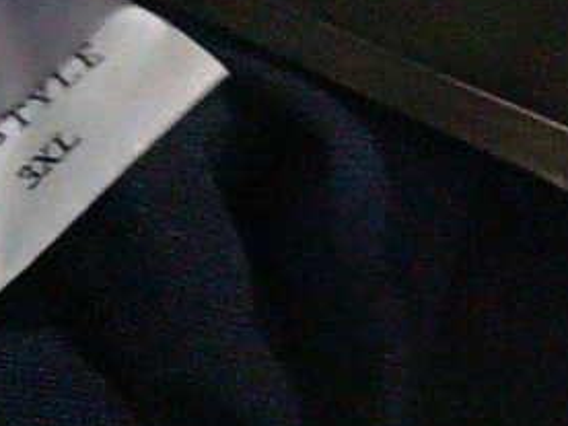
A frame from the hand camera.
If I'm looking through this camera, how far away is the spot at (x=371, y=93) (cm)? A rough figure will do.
about 8 centimetres

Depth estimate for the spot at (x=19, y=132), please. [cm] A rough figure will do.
about 9 centimetres

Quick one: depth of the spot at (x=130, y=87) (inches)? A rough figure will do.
about 3 inches

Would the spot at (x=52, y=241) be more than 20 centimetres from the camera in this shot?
nope

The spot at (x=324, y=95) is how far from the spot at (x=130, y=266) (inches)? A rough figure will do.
about 1 inch

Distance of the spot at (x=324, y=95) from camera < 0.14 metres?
yep

